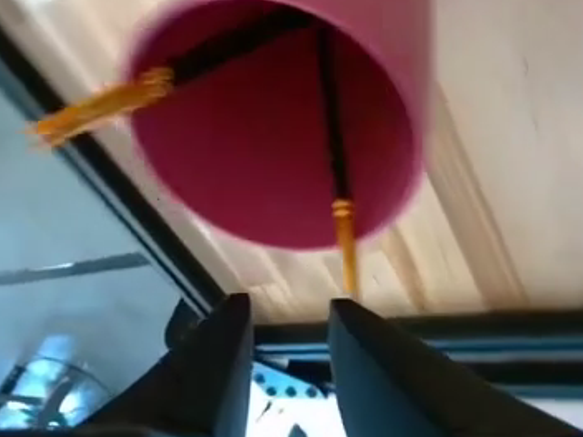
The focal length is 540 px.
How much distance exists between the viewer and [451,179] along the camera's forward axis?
0.284 m

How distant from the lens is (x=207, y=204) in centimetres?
15.4

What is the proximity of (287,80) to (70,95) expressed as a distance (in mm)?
186

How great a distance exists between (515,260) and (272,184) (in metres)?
0.200

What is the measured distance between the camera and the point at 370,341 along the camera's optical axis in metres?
0.085

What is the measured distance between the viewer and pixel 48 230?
2018mm

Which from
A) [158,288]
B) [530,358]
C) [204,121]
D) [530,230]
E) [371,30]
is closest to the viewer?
[371,30]

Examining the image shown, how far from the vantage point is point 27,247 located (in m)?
2.145

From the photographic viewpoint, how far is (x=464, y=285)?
33.8 cm

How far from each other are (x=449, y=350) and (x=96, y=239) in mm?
1814

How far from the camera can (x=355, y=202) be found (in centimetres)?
15.2

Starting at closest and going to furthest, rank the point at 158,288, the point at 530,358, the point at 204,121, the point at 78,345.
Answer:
the point at 204,121
the point at 530,358
the point at 158,288
the point at 78,345

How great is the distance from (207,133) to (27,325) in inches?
116.37

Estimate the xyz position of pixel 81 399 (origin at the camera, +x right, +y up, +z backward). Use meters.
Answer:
(-1.233, -1.066, -3.029)

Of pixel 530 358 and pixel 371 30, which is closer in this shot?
pixel 371 30

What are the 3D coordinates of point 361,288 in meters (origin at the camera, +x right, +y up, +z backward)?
(0.046, -0.047, -0.365)

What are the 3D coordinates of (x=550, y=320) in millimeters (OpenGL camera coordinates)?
(150, -60, -326)

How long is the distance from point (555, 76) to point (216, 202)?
161 millimetres

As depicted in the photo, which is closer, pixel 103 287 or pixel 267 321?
pixel 267 321

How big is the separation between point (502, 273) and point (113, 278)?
2002mm

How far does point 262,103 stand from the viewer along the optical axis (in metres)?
0.176

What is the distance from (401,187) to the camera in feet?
0.448

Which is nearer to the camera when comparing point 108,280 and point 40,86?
point 40,86
